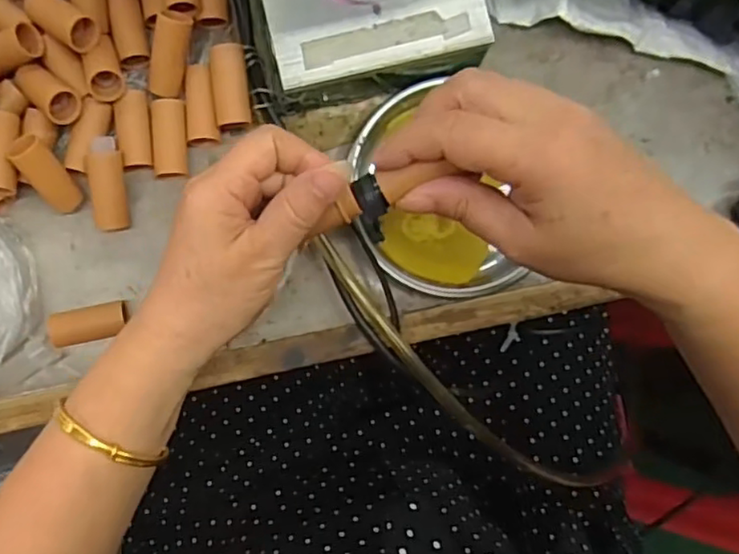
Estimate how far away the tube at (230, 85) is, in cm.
37.9
